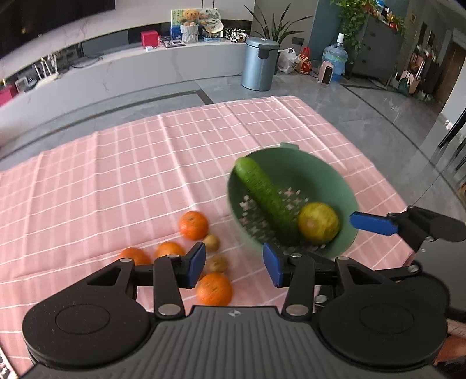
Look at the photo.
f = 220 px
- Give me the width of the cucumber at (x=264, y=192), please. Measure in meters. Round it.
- Probably around 0.03m.
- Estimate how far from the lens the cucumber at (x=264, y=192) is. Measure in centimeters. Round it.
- 29cm.
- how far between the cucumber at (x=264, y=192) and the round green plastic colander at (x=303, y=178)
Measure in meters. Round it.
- About 0.11m apart.
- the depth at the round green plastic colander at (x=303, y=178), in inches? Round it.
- I'd say 15in.
